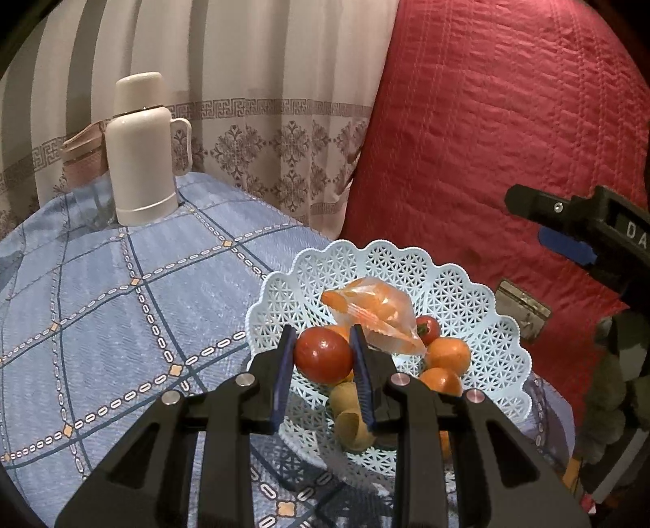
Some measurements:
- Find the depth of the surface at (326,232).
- 42.3 inches, roughly.
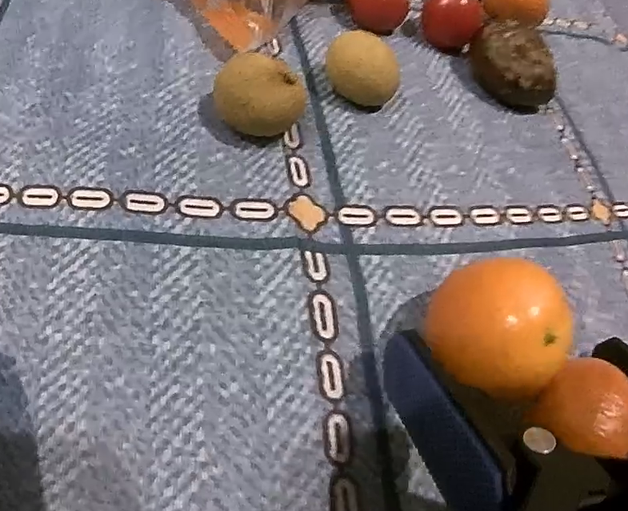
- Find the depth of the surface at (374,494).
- 4.4 inches, roughly.
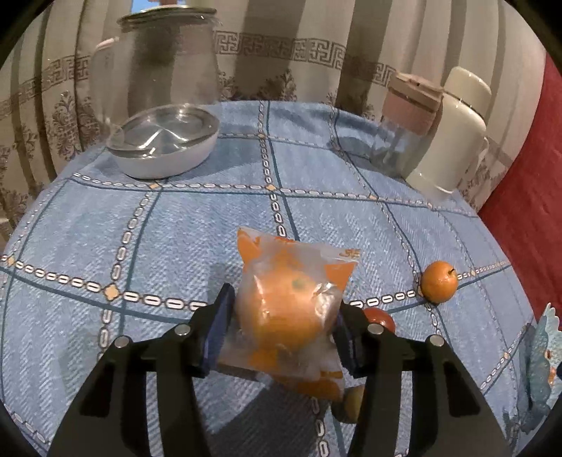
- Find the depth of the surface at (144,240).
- 5.7 inches, roughly.
